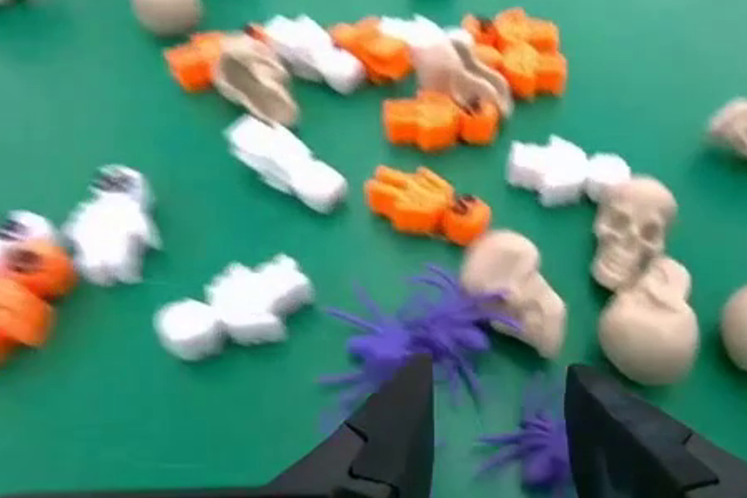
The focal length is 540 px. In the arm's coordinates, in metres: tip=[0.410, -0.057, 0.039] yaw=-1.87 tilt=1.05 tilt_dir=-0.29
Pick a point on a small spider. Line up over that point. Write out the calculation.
Small spider: pixel (533, 447)
Going straight down, the gripper lands at: (496, 436)
Offset right in the image ≈ 0.008 m
Offset up in the image ≈ -0.003 m
Image right, in the arm's axes = (cos(yaw), sin(yaw)) = (cos(-1.87), sin(-1.87)) = (-0.295, -0.956)
Image up, in the arm's axes = (-sin(yaw), cos(yaw)) = (0.956, -0.295)
Move = offset right × image right + offset up × image up = 0.008 × (-0.295, -0.956) + (-0.003) × (0.956, -0.295) = (-0.005, -0.007) m
New position = tip + move = (0.410, -0.057) + (-0.005, -0.007) = (0.405, -0.064) m
Distance to move = √((-0.005)² + (-0.007)²) = 0.009 m
Lined up already (within 0.02 m)? 0.009 < 0.02, so yes
